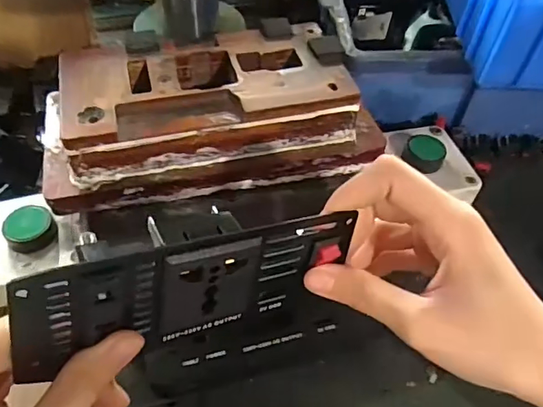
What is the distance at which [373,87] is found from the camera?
0.40 m

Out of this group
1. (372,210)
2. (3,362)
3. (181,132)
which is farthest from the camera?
(181,132)

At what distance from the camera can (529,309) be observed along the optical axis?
0.20m

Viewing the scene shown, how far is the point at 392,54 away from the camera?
0.38 m

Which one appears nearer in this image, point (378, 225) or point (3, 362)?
point (3, 362)

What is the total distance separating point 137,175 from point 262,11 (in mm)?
351

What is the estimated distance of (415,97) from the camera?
0.41 m

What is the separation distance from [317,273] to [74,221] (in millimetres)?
170

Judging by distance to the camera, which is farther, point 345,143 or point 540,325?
point 345,143

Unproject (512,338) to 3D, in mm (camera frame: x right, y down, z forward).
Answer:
(99, 55, 204)

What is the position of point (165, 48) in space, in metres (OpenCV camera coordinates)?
(-0.071, -0.103, 0.332)

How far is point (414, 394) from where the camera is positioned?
31.2 cm

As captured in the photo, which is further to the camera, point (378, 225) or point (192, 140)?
point (192, 140)

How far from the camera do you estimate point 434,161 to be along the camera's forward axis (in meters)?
0.35

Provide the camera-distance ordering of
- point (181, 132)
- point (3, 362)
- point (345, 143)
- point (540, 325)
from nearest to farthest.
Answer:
point (3, 362), point (540, 325), point (181, 132), point (345, 143)

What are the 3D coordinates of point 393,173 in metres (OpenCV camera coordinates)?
(0.051, -0.013, 0.211)

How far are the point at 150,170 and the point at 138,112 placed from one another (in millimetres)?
35

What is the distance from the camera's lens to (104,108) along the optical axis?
292mm

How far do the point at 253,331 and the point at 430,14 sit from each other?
34.9cm

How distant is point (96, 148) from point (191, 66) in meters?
0.10

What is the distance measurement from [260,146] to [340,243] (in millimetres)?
110

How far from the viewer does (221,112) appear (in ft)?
0.99

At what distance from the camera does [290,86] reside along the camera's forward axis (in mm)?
311
